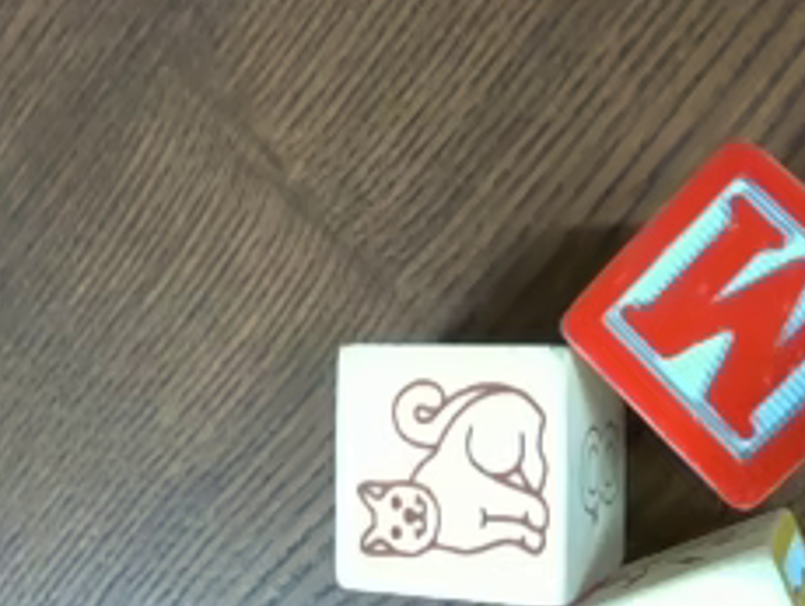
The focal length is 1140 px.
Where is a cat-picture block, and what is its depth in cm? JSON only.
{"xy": [481, 425], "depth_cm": 13.3}
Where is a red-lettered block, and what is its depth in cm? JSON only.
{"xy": [747, 324], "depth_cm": 12.3}
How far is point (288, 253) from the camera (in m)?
0.178
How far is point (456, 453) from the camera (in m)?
0.134
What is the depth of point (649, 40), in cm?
15.9
